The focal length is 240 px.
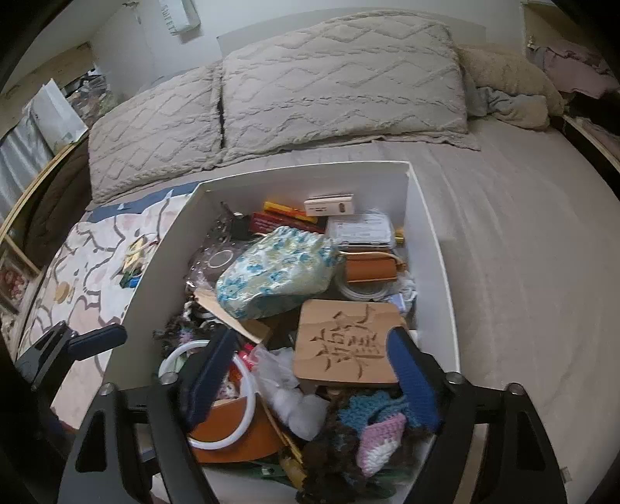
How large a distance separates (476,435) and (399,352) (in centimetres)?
18.6

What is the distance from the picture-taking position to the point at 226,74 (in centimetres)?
51.3

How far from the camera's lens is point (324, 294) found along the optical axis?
209 millimetres

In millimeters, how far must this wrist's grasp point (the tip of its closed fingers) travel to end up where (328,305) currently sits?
50

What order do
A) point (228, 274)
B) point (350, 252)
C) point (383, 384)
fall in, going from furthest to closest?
1. point (350, 252)
2. point (228, 274)
3. point (383, 384)

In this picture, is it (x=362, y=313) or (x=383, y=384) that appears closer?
(x=383, y=384)

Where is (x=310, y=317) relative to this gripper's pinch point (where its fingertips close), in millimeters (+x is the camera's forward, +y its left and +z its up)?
(43, 2, 0)

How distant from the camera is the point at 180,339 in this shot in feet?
0.542

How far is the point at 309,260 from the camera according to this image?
0.631 ft

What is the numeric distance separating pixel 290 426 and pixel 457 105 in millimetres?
684

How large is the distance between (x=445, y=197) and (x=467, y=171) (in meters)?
0.117

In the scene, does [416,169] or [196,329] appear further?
[416,169]

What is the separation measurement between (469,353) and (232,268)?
0.256 meters

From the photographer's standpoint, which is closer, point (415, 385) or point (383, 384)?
point (415, 385)

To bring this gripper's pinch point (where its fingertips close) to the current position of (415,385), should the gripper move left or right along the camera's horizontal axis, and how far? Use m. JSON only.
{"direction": "right", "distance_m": 0.038}

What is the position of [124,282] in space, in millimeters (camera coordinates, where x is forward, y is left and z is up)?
(344, 349, -29)

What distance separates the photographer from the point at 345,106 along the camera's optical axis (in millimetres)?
465

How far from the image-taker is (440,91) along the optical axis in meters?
0.397

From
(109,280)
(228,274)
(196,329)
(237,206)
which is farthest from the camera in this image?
(109,280)

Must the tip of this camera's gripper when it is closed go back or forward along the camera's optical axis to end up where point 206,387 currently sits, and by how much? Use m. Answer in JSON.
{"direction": "back", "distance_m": 0.054}

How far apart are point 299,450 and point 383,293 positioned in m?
0.148

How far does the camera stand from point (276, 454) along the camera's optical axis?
13.1cm

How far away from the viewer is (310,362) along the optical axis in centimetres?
14.9

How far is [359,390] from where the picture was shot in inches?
5.59

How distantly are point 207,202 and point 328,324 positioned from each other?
234 mm

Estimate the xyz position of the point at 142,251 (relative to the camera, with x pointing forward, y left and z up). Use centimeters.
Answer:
(36.9, 32.0, 2.9)

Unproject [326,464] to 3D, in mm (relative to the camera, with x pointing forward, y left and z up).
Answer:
(109, -8, -121)
